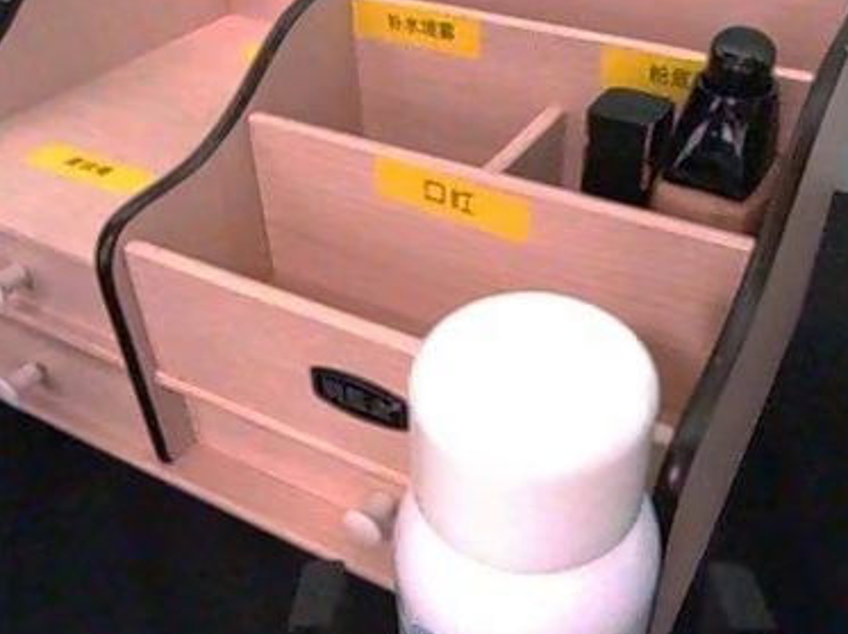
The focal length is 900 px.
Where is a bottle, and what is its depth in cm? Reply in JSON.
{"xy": [528, 548], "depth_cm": 12.4}
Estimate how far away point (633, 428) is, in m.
0.118
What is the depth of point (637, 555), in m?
0.137
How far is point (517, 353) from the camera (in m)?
0.126
